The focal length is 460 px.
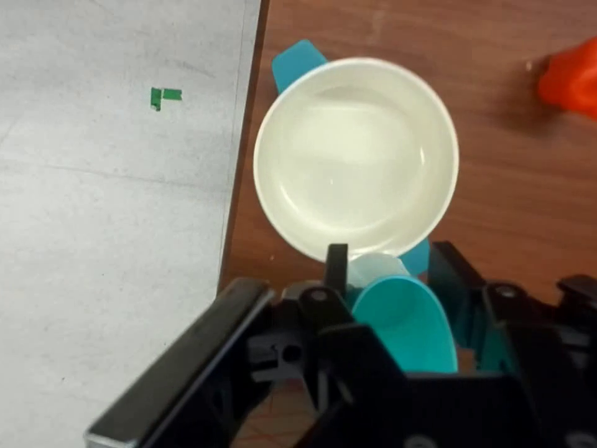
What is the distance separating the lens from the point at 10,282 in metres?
1.182

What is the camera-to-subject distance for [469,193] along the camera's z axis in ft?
1.110

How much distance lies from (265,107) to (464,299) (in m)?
0.242

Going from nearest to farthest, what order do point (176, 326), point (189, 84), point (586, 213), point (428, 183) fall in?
point (428, 183) → point (586, 213) → point (189, 84) → point (176, 326)

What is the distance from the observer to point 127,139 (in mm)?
1102

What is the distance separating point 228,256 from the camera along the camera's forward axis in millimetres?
361

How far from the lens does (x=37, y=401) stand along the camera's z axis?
49.15 inches

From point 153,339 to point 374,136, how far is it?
1.039m

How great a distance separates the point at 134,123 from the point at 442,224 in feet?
3.058

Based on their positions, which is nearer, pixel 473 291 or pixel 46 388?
pixel 473 291

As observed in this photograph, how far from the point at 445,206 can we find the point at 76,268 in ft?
3.626

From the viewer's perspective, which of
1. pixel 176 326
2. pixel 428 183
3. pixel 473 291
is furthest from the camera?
pixel 176 326

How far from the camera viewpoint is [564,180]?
13.13 inches

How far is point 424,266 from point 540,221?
108 millimetres

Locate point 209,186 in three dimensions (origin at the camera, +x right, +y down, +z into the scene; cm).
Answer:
(-21.7, -9.2, 111.7)

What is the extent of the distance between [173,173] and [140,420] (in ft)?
3.560

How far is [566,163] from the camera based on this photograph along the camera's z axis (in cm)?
33.1

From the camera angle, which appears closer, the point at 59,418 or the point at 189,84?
the point at 189,84

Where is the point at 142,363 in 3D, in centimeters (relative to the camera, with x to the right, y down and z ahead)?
(-41.0, 36.8, 121.5)

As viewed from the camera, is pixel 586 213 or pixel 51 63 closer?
pixel 586 213

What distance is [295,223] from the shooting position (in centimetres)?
32.6

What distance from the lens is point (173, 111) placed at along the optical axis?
1085 millimetres

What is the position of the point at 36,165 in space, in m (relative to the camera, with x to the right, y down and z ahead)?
(-0.632, -0.141, 1.122)
